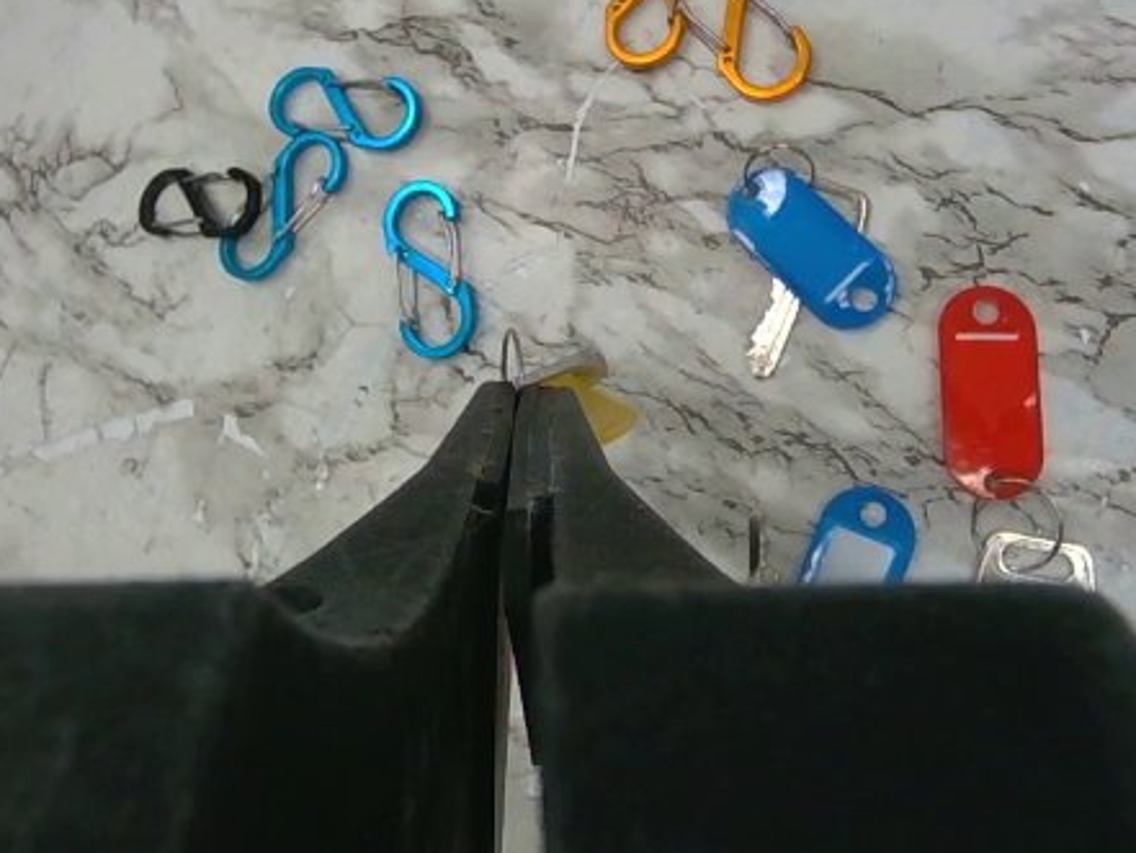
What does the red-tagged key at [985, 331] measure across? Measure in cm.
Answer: 2.1
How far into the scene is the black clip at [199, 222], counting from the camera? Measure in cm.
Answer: 31.3
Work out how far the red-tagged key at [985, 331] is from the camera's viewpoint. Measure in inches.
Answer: 9.2
